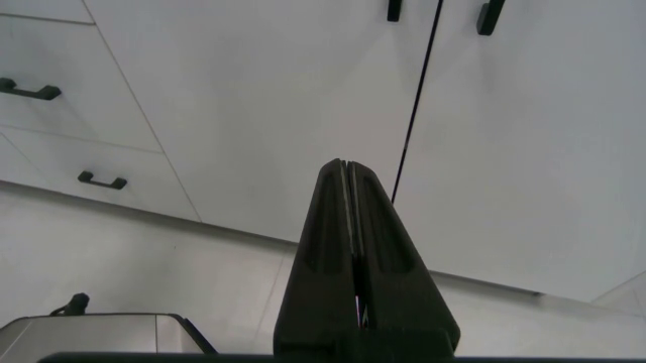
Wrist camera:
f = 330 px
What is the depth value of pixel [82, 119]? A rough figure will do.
Approximately 22 inches.
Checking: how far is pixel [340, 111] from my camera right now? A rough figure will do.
Approximately 17 inches.
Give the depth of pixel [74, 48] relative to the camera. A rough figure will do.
Approximately 17 inches.
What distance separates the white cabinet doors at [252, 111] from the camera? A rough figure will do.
Approximately 18 inches.
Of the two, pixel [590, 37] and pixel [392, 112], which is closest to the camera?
Pixel [590, 37].
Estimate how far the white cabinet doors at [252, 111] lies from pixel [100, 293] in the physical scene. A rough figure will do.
Approximately 24 inches.
